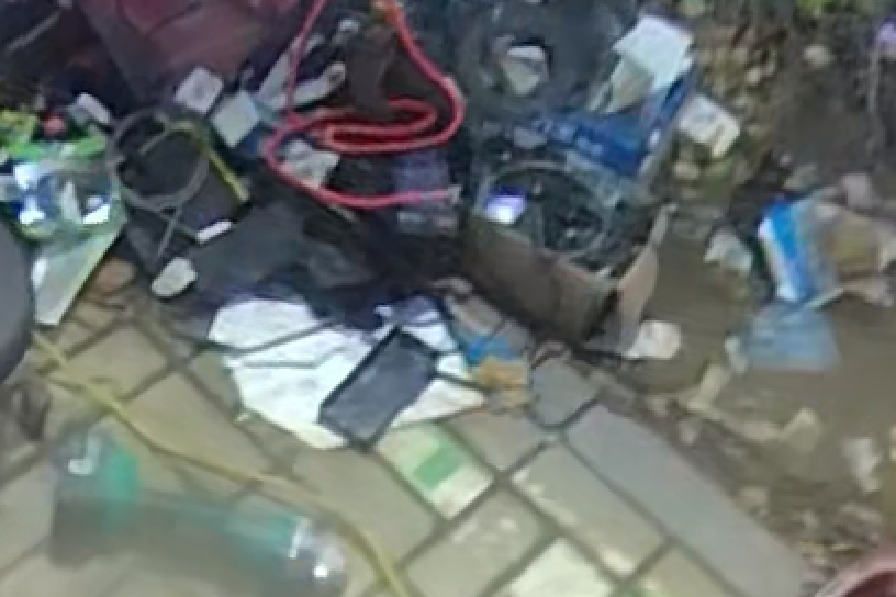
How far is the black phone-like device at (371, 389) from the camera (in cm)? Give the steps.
Edge pixels: (424, 343), (337, 436)
Real size ~ 16.5 cm
Size in pixels = sqrt((424 - 337)**2 + (436 - 343)**2) = 127 px
Focal length ~ 1320 px
Depth = focal length * real size / size in pixels = 1320 * 16.5 / 127 = 171.5 cm
